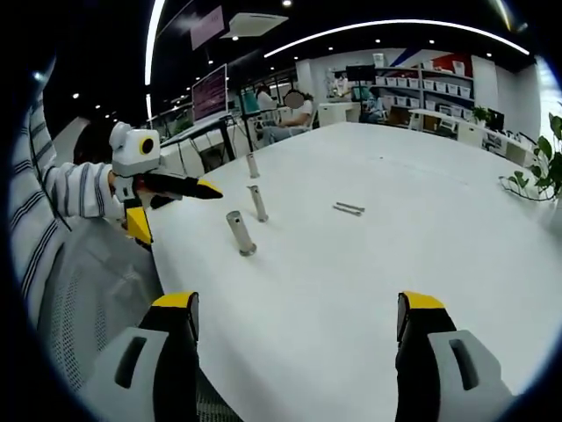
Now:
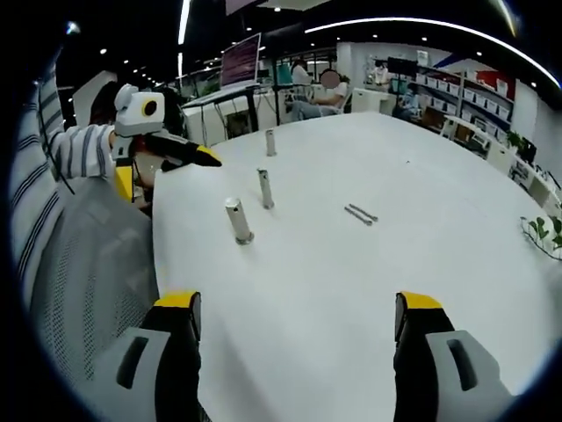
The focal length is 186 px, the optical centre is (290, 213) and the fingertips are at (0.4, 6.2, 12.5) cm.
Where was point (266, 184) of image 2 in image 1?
[258, 198]
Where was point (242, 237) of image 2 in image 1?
[246, 249]
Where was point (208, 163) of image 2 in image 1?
[207, 195]
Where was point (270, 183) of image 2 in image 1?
[261, 200]
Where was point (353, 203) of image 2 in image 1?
[340, 201]
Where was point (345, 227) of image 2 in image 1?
[336, 224]
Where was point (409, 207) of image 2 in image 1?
[391, 195]
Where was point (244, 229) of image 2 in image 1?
[246, 241]
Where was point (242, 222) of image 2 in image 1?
[244, 233]
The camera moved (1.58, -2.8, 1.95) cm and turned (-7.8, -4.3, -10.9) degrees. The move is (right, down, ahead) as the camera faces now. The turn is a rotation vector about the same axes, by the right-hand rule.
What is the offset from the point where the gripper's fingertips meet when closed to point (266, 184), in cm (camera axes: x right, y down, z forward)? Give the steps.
Match in image 1: (258, 198)
Lens distortion: small
With the camera's turn undone = (258, 198) rotated by (7.8, 4.3, 10.9) degrees = (277, 168)
Parallax in y = 168 - 184 = -16 px
Pixels from centre = 168 - 213 = -45 px
Depth = (focal length * move down - pixels from centre * move ahead) / parallax = (186 * (-2.8) - (-45) * 1.95) / (-16) = (-520.8 - (-87.75)) / (-16) = -433.05 / (-16) = 27.1 cm
Right of the camera = (x - centre x) * depth / focal length = (266 - 290) * 27.1 / 186 = -3.5 cm
Down from the camera = (y - centre y) * depth / focal length = (184 - 213) * 27.1 / 186 = -4.2 cm
From the fingertips = (right, down, depth) - fingertips = (-3.5, -4.2, 27.1) - (0.4, 6.2, 12.5) = (-3.9, -10.4, 14.6) cm
Between the fingers? no
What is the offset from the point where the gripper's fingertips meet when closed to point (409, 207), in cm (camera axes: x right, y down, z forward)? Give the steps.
Match in image 1: (391, 195)
Lens distortion: noticeable, but triangulation still works here
With the camera's turn undone = (391, 195) rotated by (7.8, 4.3, 10.9) degrees = (416, 190)
Parallax in y = 190 - 207 = -17 px
Pixels from centre = 190 - 213 = -23 px
Depth = (focal length * move down - pixels from centre * move ahead) / parallax = (186 * (-2.8) - (-23) * 1.95) / (-17) = (-520.8 - (-44.85)) / (-17) = -475.95 / (-17) = 28.0 cm
Right of the camera ~ 20.9 cm
Down from the camera ~ -0.9 cm
From the fingertips = (right, down, depth) - fingertips = (20.9, -0.9, 28.0) - (0.4, 6.2, 12.5) = (20.5, -7.1, 15.5) cm
Between the fingers? no
